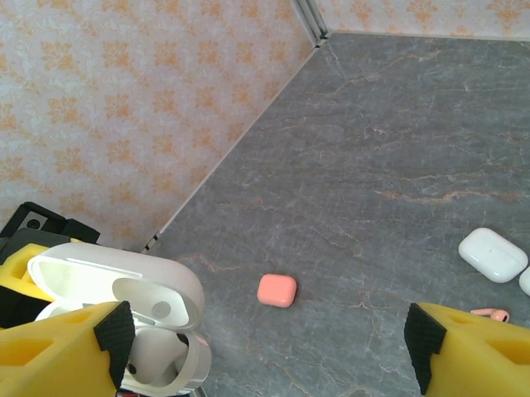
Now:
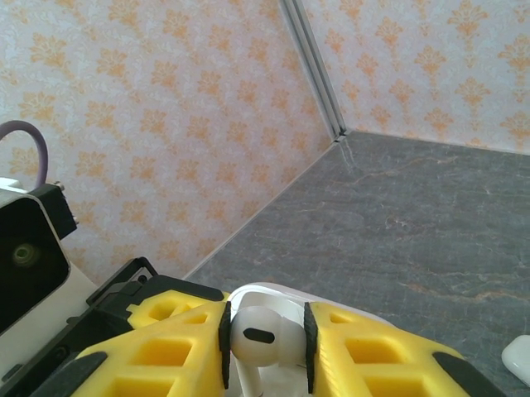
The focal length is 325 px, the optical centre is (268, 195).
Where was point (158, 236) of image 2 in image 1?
[150, 171]
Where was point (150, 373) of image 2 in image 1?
on the gripper
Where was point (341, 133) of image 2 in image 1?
[322, 36]
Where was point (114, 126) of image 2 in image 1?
[76, 66]
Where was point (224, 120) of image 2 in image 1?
[192, 40]
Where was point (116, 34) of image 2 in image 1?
out of view
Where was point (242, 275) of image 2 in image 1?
[232, 199]
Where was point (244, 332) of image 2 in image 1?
moved
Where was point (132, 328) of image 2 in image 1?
moved
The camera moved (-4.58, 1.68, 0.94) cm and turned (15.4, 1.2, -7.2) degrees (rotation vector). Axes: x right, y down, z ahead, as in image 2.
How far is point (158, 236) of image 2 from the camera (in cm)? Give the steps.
In image 1: (150, 171)
Lens distortion: small
With the camera's turn undone = (150, 171) rotated by (-15.4, -1.2, 7.2) degrees = (139, 244)
Shift in x = 139 - 158 = -19 px
Pixels from centre = 139 - 268 = -129 px
Depth = (focal length × move right - pixels from centre × move ahead) / shift = (325 × (-4.58) - (-129) × 0.94) / (-19) = (-1488.5 - (-121.26)) / (-19) = -1367.24 / (-19) = 72.0 cm
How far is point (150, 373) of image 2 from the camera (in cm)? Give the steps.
In image 1: it moves with the camera, so can't triangulate
Depth by eye ≈ 5.7 cm
